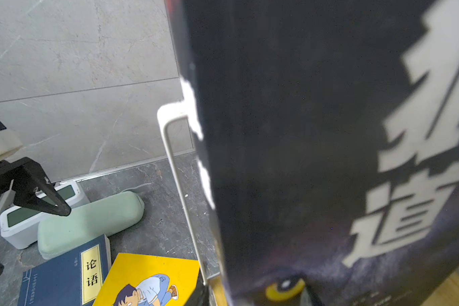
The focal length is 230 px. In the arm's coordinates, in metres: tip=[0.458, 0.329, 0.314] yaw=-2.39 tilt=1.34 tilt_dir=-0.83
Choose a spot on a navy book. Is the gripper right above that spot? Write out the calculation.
Navy book: pixel (60, 284)
Where the gripper would land: (251, 294)
Offset right in the picture ≈ -0.298 m
Offset up in the picture ≈ 0.131 m
Picture right, in the arm's axes = (cos(yaw), sin(yaw)) = (cos(-2.39), sin(-2.39)) = (-0.731, -0.683)
Picture up, in the arm's axes = (-sin(yaw), cos(yaw)) = (0.683, -0.731)
Move = offset right * picture right + offset up * picture up = -0.298 * (-0.731, -0.683) + 0.131 * (0.683, -0.731) = (0.307, 0.108) m
Target = tip + move = (0.458, 0.329) + (0.307, 0.108) = (0.765, 0.437) m
Distance to move = sqrt(0.307^2 + 0.108^2) = 0.325 m
Lined up (within 0.02 m)? 0.325 >= 0.02, so no
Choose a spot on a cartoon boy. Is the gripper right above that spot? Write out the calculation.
Cartoon boy: pixel (150, 296)
Where the gripper would land: (251, 294)
Offset right in the picture ≈ -0.145 m
Offset up in the picture ≈ 0.113 m
Picture right, in the arm's axes = (cos(yaw), sin(yaw)) = (cos(-2.39), sin(-2.39)) = (-0.731, -0.683)
Picture up, in the arm's axes = (-sin(yaw), cos(yaw)) = (0.683, -0.731)
Move = offset right * picture right + offset up * picture up = -0.145 * (-0.731, -0.683) + 0.113 * (0.683, -0.731) = (0.183, 0.016) m
Target = tip + move = (0.458, 0.329) + (0.183, 0.016) = (0.641, 0.345) m
Distance to move = sqrt(0.183^2 + 0.016^2) = 0.184 m
Lined up (within 0.02 m)? 0.184 >= 0.02, so no
